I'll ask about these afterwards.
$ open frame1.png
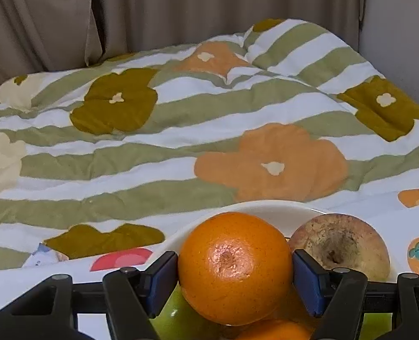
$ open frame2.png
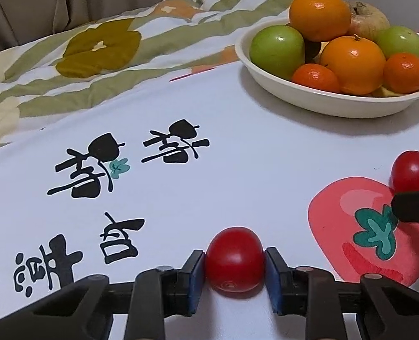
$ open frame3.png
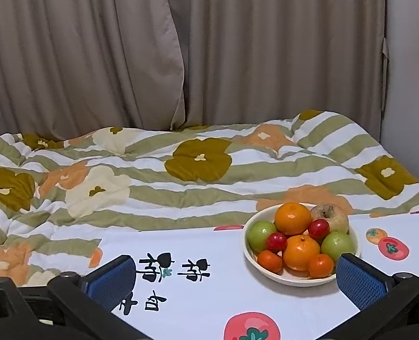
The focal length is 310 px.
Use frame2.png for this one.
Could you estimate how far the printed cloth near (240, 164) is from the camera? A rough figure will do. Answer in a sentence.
The z-distance from the camera to the printed cloth near (240, 164) is 22 centimeters.

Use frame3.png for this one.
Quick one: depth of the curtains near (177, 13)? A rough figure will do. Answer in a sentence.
The curtains near (177, 13) has a depth from the camera of 128 centimeters.

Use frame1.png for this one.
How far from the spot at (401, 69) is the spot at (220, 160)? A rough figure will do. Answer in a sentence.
A string stretched from the spot at (220, 160) to the spot at (401, 69) would measure 83 centimeters.

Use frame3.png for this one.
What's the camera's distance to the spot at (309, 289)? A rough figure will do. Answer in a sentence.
The distance between the lens and the spot at (309, 289) is 43 centimeters.

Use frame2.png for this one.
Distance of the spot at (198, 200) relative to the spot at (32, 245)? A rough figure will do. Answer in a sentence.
A string stretched from the spot at (32, 245) to the spot at (198, 200) would measure 12 centimeters.

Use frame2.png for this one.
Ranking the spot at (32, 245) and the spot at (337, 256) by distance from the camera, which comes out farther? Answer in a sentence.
Of the spot at (32, 245) and the spot at (337, 256), the more distant from the viewpoint is the spot at (32, 245).

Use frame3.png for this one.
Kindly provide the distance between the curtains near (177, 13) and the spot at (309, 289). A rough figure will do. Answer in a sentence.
The real-world distance between the curtains near (177, 13) and the spot at (309, 289) is approximately 127 centimeters.

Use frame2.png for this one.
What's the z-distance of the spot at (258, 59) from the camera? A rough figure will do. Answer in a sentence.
The range from the camera to the spot at (258, 59) is 25 centimeters.

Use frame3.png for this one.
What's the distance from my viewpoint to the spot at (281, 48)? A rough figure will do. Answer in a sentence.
The spot at (281, 48) lies at roughly 139 centimeters from the camera.

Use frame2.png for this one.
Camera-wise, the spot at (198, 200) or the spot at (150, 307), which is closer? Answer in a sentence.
Weighing the spot at (198, 200) against the spot at (150, 307) for camera distance, the nearer is the spot at (150, 307).

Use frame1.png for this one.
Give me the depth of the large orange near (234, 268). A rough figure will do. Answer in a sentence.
The large orange near (234, 268) lies at roughly 13 centimeters from the camera.

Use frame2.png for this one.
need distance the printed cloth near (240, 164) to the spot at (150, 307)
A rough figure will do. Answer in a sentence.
The spot at (150, 307) lies at a distance from the printed cloth near (240, 164) of about 15 centimeters.

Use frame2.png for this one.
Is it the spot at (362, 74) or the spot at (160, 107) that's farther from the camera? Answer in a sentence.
Seen from the camera, of the spot at (362, 74) and the spot at (160, 107) the further one is the spot at (160, 107).

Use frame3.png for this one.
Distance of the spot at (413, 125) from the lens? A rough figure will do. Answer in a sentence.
From the lens, the spot at (413, 125) is about 119 centimeters away.

